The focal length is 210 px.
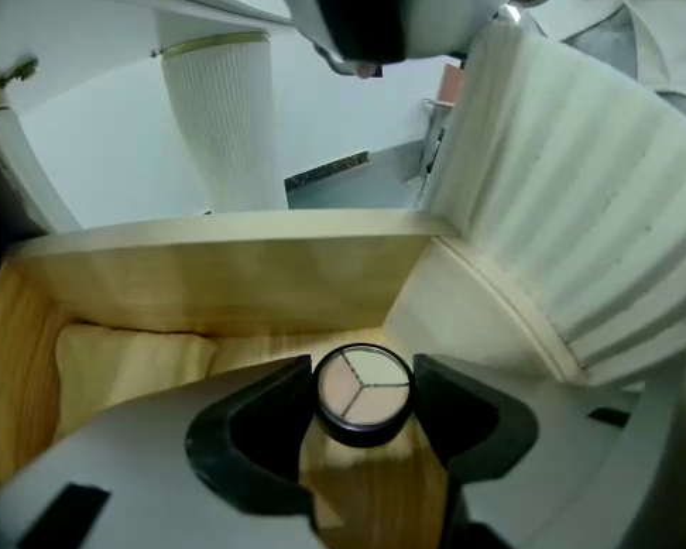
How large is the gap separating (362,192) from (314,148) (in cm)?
36.1

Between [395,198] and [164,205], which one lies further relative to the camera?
[395,198]

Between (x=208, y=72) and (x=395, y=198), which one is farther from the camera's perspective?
(x=395, y=198)

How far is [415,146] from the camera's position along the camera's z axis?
52.95 inches

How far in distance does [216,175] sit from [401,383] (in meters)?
0.634

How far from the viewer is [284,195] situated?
686 millimetres

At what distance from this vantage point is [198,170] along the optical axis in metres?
0.489

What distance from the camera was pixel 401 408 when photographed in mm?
83

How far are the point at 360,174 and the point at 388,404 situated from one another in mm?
1404

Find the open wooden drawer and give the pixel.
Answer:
(222, 260)

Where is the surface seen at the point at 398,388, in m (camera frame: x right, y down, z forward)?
(0.023, 0.051, 0.087)

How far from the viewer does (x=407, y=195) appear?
1219 millimetres

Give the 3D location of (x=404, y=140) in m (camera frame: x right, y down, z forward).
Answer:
(0.421, -0.932, 1.262)

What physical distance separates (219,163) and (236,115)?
134 millimetres

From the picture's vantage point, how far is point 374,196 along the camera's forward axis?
45.06 inches

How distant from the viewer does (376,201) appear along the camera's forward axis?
1.118m

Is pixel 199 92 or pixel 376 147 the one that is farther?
pixel 376 147

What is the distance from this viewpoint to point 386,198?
1152mm
